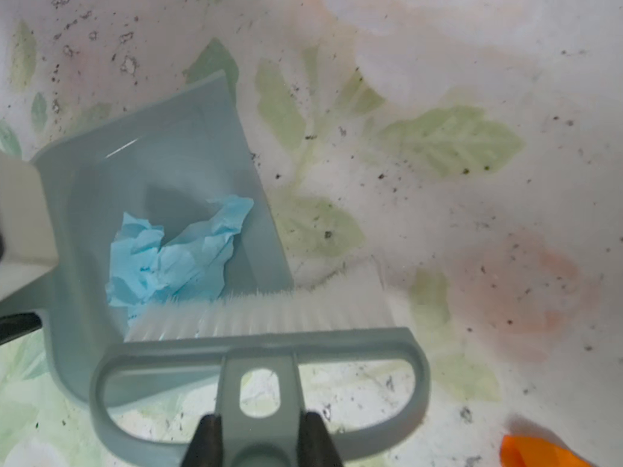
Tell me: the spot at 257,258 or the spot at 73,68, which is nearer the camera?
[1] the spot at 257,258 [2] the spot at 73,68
1
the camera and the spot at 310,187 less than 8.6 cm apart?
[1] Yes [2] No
2
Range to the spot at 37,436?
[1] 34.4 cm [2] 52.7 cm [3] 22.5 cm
3
